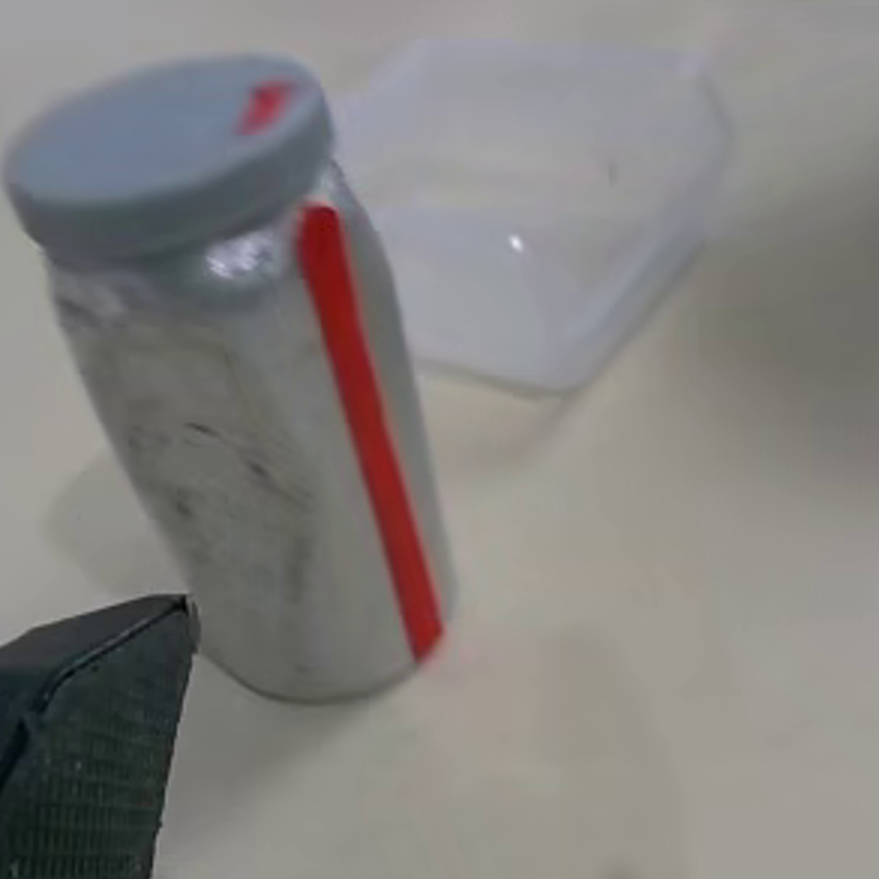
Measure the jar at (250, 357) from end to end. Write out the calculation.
Real size ≈ 12.2 cm
Endpoints: (136, 72), (382, 688)
Size in the image = √((382 − 136)² + (688 − 72)²) = 663 px
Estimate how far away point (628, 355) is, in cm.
31.1
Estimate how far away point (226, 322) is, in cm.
18.5
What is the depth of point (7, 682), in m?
0.076
